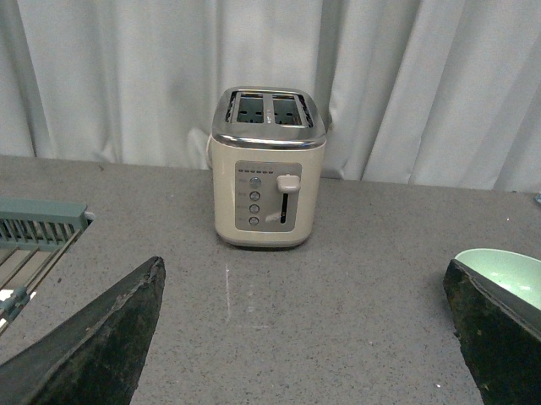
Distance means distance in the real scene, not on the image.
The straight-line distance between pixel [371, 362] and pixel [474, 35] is 55 centimetres.
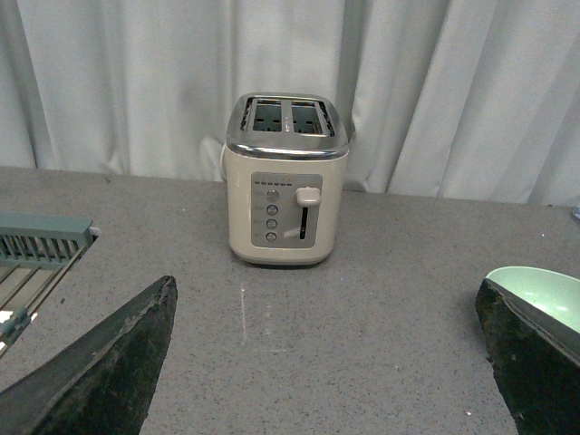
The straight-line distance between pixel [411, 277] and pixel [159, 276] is 35 centimetres.
